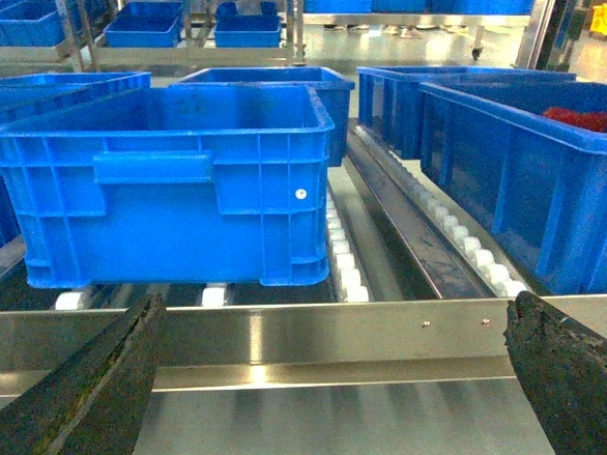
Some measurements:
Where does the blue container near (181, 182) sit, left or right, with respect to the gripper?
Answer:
left
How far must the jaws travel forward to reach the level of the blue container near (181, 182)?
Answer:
approx. 25.2 centimeters
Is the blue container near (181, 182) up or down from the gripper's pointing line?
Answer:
down
